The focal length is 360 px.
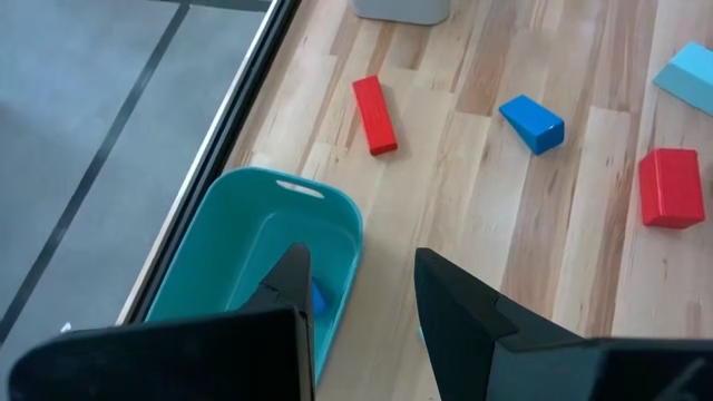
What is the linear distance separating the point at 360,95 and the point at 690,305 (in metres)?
0.349

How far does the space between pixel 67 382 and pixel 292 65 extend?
18.09 inches

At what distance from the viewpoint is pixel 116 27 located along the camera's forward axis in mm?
1929

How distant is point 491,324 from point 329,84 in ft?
1.330

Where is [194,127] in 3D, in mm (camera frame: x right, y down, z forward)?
(-727, -337, 1587)

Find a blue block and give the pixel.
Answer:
(320, 300)

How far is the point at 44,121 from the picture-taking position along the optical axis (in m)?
1.809

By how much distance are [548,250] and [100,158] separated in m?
1.921

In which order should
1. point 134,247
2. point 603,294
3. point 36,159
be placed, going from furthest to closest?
point 36,159, point 134,247, point 603,294

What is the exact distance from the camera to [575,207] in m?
0.326

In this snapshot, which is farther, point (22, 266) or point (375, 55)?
point (22, 266)

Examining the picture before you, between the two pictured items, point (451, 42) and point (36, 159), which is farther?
point (36, 159)

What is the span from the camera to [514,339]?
6.0cm

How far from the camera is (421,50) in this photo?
16.49 inches

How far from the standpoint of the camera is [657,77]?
0.341 m

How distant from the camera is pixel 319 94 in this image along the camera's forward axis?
1.406 ft

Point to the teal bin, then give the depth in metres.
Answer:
(240, 251), 0.367 metres

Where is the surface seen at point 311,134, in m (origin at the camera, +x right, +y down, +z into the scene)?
(-0.054, -0.079, 0.412)

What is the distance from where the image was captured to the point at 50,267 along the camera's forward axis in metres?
1.511
